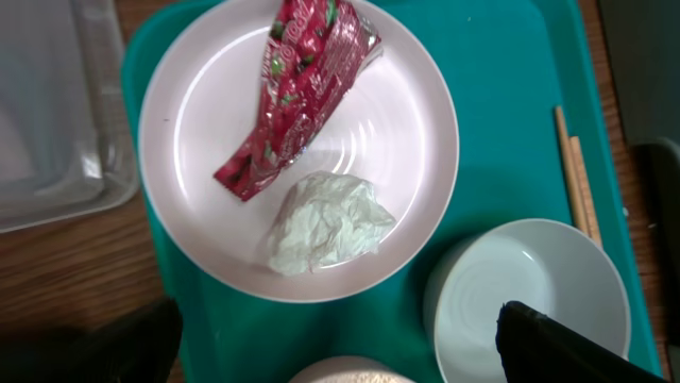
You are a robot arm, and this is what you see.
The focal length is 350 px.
1. Give me the depth of the grey-blue bowl at pixel 531,287. (Unit: centimeters) A rough figure will do.
I'd say 24 centimetres.
2. Please give distance of the red wrapper at pixel 303,97 from the white plate at pixel 192,118. (Unit: centimeters) A rough figure will do.
7 centimetres
3. Please give distance of the grey-blue bowl at pixel 531,287 from the surface at 123,193. (Unit: centimeters) A rough figure will do.
About 27 centimetres, straight-line.
4. what is distance of the white tissue at pixel 324,225 to the camera
(Unit: centimeters) A rough figure will do.
Depth: 19 centimetres.
